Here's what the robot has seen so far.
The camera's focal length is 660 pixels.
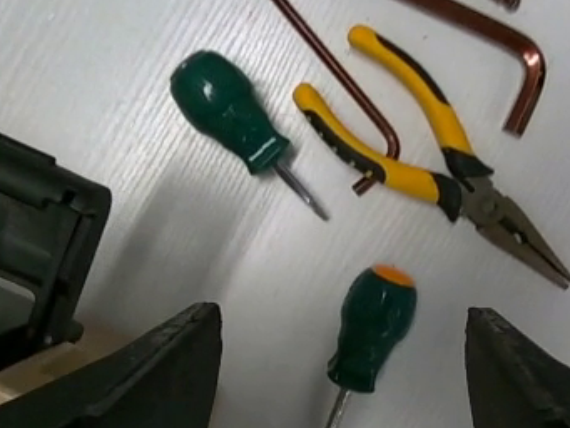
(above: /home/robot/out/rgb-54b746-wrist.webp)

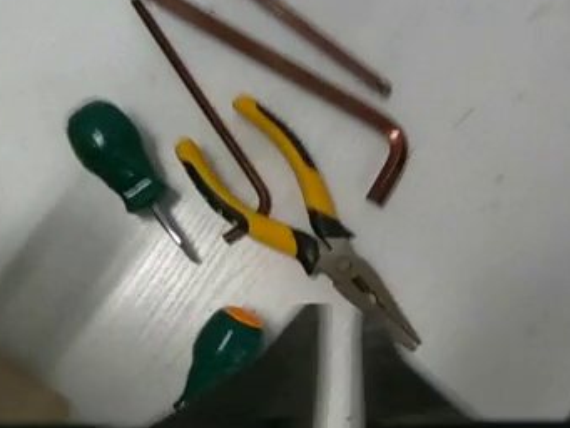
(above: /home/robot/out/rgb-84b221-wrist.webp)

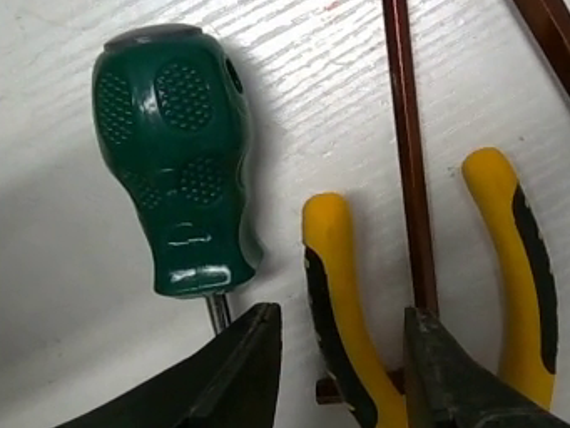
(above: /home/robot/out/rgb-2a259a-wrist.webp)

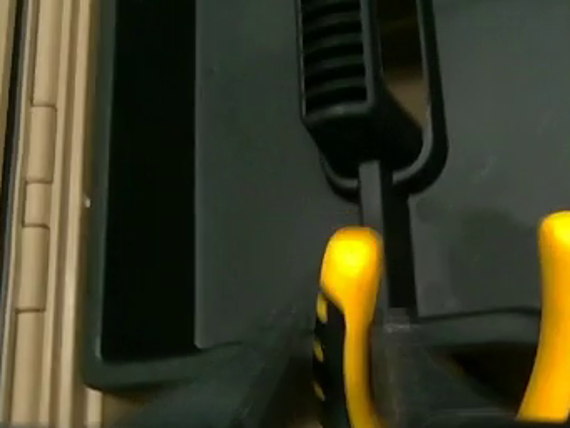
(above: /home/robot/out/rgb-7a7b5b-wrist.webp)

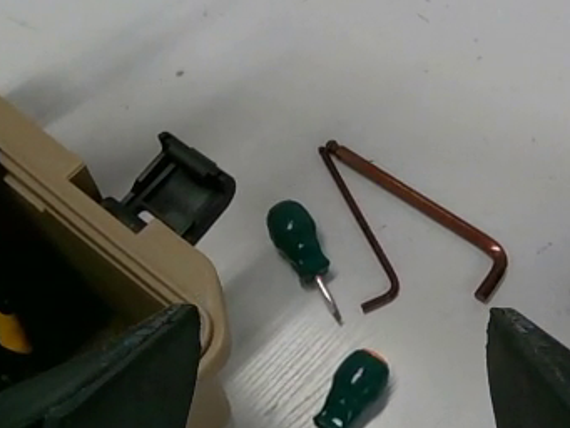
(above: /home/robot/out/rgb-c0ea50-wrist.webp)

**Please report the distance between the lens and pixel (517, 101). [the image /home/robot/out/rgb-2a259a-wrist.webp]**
about 15.9 cm

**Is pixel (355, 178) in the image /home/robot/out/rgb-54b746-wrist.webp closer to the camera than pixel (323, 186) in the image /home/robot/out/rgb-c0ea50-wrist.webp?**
yes

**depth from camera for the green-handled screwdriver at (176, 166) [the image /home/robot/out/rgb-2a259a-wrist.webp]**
about 14.4 cm

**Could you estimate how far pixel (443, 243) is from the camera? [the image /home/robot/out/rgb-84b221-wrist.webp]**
about 36.0 cm

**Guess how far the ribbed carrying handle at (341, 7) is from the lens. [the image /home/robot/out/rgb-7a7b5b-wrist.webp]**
about 22.3 cm

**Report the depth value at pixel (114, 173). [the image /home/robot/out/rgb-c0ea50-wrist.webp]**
about 54.8 cm

